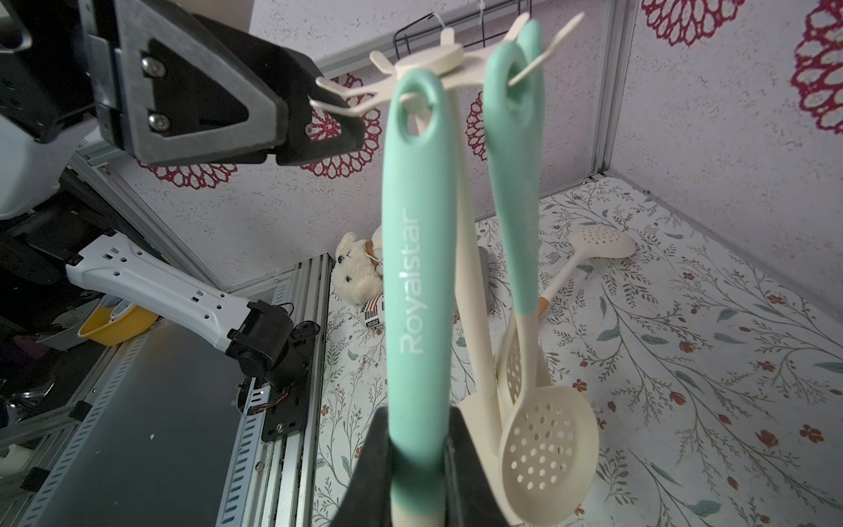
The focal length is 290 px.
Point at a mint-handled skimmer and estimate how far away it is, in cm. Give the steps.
Position in the image: (419, 158)
Endpoints: (385, 298), (453, 298)
Span in the image = 453 - 385 = 68 px
True span ≈ 1.5 cm
Distance = focal length * true span / span in the image = 290 * 1.5 / 68 = 6.4 cm
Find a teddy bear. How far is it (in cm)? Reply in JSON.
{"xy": [358, 269], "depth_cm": 57.2}
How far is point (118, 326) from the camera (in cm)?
70.5
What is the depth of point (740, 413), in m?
0.337
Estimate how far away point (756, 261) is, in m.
0.461
